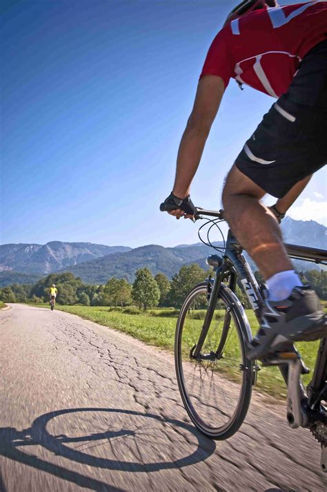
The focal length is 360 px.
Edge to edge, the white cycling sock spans 0.1 m.
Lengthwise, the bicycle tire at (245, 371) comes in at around 0.7 m.
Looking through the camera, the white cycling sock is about 1.1 m away.
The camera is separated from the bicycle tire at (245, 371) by 1.5 m.
